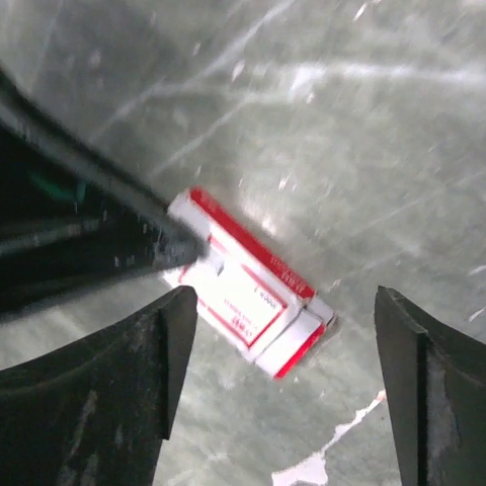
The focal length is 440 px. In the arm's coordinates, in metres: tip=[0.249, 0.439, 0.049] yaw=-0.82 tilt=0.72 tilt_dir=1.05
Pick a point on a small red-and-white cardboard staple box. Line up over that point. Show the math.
Small red-and-white cardboard staple box: at (262, 306)
Spot straight below the gripper: (312, 268)
Offset right in the picture: about -0.017 m
Offset up in the picture: about -0.013 m
Picture right, in the arm's axes = (cos(yaw), sin(yaw)) = (cos(-0.82), sin(-0.82)) = (0.682, -0.731)
Picture up, in the arm's axes = (-sin(yaw), cos(yaw)) = (0.731, 0.682)
Move = offset right * picture right + offset up * picture up = -0.017 * (0.682, -0.731) + (-0.013) * (0.731, 0.682) = (-0.021, 0.004) m
Goal = tip + move = (0.249, 0.439) + (-0.021, 0.004) = (0.228, 0.443) m
Distance to move = sqrt((-0.021)^2 + 0.004^2) = 0.021 m
Already lined up (within 0.02 m)? 0.021 >= 0.02, so no
